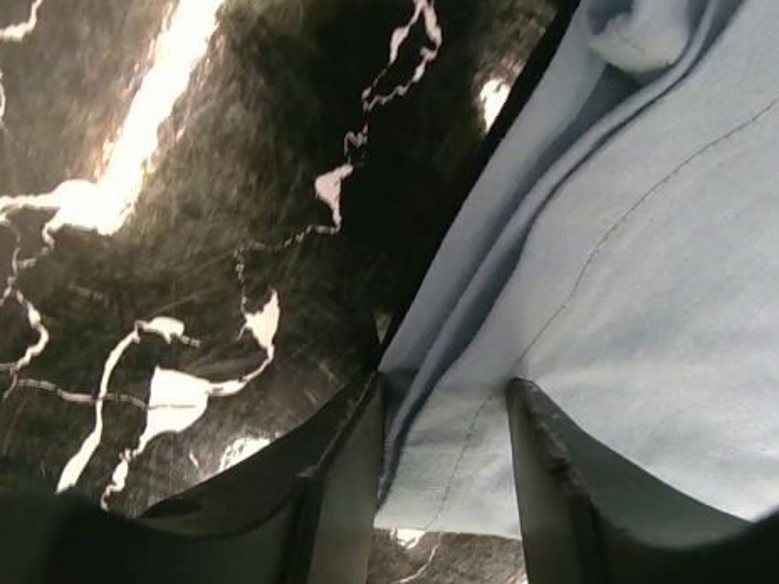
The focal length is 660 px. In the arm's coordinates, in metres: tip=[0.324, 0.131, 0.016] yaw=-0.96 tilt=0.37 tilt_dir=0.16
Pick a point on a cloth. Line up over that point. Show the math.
Cloth: at (722, 235)
Going straight down, the gripper lands at: (445, 394)
Gap right in the image ≈ 0.058 m
Gap up in the image ≈ 0.038 m
Image right, in the arm's axes = (cos(yaw), sin(yaw)) = (cos(-0.96), sin(-0.96)) = (0.574, -0.819)
Image up, in the arm's axes = (-sin(yaw), cos(yaw)) = (0.819, 0.574)
Move = gap right * image right + gap up * image up = 0.058 * (0.574, -0.819) + 0.038 * (0.819, 0.574) = (0.064, -0.026) m
Goal = tip + move = (0.324, 0.131) + (0.064, -0.026) = (0.388, 0.105) m
Length of the move = sqrt(0.064^2 + (-0.026)^2) = 0.069 m
Lined up to begin with (within 0.02 m)? 0.069 >= 0.02, so no
